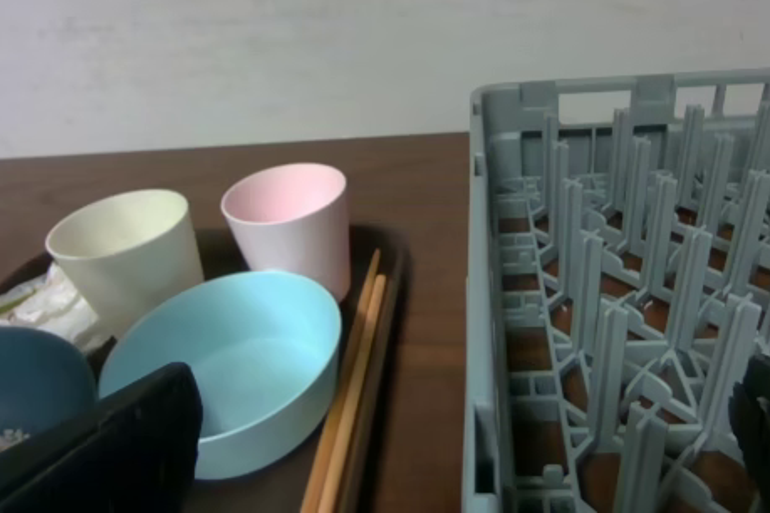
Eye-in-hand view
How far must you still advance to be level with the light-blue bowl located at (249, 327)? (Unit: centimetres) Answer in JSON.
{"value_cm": 20.3}

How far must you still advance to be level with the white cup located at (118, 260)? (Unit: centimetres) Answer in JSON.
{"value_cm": 18.5}

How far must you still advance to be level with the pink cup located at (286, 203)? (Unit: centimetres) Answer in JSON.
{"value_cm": 27.1}

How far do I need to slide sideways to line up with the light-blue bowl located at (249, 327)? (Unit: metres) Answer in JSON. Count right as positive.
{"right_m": -0.131}

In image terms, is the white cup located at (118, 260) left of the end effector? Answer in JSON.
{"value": true}

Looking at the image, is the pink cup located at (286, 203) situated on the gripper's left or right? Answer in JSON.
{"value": "left"}

